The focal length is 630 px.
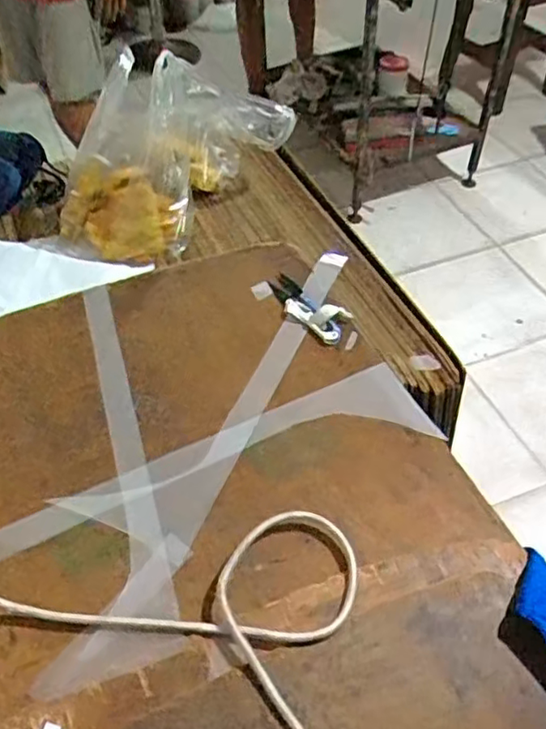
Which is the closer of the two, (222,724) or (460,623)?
(222,724)

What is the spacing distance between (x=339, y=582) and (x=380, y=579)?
3.5 cm

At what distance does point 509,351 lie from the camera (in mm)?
1793

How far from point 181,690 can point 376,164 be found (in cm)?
203.1

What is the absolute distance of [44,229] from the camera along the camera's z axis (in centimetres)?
83.9

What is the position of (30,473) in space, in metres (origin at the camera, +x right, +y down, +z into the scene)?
(-0.227, 0.102, 0.586)

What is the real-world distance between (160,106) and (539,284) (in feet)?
5.178

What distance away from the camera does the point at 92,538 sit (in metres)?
0.549

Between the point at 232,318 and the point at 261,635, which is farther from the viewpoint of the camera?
the point at 232,318

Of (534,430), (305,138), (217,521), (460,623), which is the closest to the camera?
(460,623)

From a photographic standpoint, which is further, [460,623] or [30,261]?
[30,261]

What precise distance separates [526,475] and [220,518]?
117.1cm

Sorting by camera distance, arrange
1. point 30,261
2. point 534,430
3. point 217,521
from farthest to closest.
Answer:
1. point 534,430
2. point 30,261
3. point 217,521

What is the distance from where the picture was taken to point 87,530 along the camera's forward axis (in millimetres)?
553

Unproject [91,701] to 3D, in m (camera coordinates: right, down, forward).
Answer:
(-0.136, 0.253, 0.461)

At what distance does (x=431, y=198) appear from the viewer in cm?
229.2

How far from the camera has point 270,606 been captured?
0.510 metres

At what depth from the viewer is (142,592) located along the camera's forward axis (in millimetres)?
515

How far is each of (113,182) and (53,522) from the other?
0.443 metres

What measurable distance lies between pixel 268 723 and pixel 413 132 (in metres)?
2.080

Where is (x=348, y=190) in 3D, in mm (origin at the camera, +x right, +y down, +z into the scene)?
(262, -599, 2230)

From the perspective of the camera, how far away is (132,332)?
0.690 metres

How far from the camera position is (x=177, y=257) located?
2.702 feet
